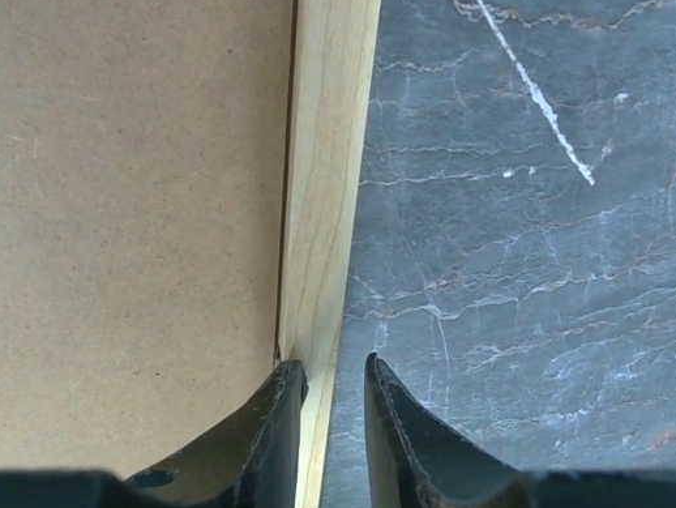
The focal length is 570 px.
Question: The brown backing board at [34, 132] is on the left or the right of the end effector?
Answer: Left

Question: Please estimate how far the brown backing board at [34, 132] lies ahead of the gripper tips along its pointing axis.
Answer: Roughly 0.021 m

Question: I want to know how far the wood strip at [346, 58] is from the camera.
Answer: Roughly 0.124 m

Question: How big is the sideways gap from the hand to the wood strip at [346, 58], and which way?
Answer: Right: 0.003 m

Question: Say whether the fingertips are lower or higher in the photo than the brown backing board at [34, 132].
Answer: Lower

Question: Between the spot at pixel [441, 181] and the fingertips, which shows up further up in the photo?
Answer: The spot at pixel [441, 181]

